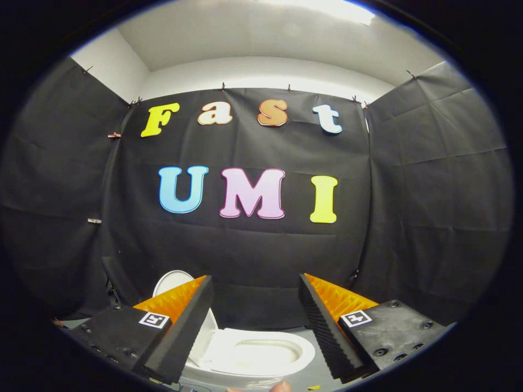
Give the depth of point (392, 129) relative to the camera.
788 mm
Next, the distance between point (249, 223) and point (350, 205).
624 mm
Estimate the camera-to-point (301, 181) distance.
1013 mm
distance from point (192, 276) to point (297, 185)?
927 mm
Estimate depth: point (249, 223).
987 mm
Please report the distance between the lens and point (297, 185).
1011 mm
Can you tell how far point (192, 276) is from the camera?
951 mm
